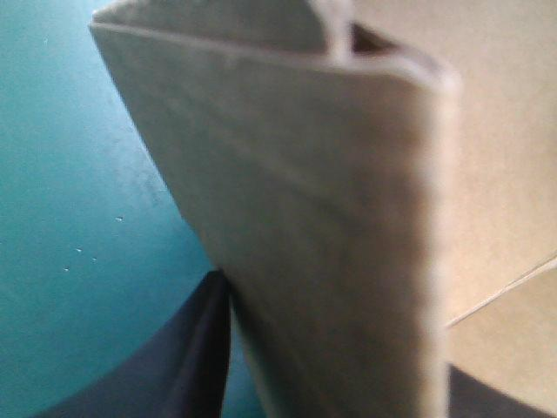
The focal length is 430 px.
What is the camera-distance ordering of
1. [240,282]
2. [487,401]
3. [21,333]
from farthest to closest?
[21,333], [240,282], [487,401]

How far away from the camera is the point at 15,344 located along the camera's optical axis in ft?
0.846

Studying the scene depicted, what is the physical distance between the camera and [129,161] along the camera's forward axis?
0.275 m

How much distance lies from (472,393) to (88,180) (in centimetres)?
25.5

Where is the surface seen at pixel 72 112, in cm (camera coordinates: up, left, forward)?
(4.7, 12.6, 27.0)

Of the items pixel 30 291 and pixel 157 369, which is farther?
pixel 30 291

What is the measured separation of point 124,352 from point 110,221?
0.267 ft

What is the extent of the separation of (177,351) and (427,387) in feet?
0.139

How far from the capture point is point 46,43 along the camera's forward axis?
0.269 m

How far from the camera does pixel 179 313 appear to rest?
9.2cm

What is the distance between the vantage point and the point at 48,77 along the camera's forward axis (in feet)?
0.880

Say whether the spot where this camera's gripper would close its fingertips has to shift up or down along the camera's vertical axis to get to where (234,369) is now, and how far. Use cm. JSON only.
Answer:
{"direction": "down", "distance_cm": 8.7}

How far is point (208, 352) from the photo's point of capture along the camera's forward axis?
85 mm

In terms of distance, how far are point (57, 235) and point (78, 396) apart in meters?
0.226

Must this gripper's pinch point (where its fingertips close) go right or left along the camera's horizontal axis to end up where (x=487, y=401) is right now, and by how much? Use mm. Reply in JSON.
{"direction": "right", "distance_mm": 28}

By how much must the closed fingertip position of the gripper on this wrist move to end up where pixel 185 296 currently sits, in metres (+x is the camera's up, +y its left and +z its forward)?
(-0.039, 0.059, 0.158)

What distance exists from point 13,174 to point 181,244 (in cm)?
10.8

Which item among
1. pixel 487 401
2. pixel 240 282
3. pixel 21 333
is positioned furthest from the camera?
pixel 21 333

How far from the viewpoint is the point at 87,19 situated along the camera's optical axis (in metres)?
0.275

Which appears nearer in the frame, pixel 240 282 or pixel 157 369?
pixel 157 369

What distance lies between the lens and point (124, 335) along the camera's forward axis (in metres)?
0.270

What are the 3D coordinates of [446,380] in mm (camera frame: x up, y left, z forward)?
(-30, -26, 67)

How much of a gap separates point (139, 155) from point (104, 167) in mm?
23

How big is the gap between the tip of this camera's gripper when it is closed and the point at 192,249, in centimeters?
16.9

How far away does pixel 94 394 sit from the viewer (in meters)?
0.065

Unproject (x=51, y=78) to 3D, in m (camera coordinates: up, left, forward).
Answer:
(0.067, 0.138, 0.269)
